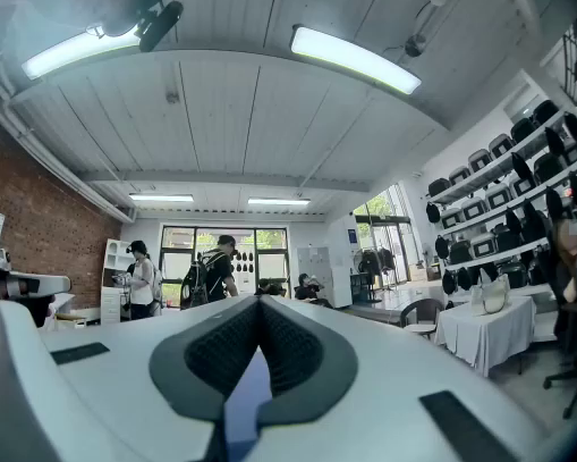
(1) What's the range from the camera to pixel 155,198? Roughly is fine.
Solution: 2.4 metres.
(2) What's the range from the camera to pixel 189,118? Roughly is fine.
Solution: 1.5 metres.
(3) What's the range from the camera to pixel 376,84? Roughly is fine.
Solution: 1.2 metres.
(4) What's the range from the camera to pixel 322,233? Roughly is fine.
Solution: 5.3 metres.
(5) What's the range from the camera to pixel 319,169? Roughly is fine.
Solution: 2.9 metres.
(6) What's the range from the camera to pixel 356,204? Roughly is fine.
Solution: 4.1 metres.
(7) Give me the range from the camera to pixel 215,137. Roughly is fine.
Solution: 1.9 metres.
